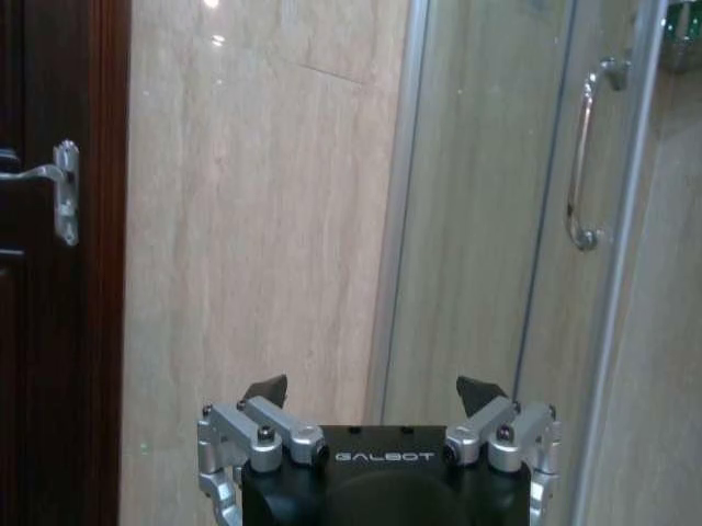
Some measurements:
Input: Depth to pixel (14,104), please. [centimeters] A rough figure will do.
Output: 63 centimeters
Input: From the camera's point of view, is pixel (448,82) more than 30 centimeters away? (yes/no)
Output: yes
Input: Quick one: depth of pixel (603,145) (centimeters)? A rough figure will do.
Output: 39 centimeters
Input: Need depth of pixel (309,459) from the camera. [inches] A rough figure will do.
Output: 5 inches
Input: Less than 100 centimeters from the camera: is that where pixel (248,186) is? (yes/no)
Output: yes
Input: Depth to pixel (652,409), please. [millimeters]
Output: 1029 millimeters
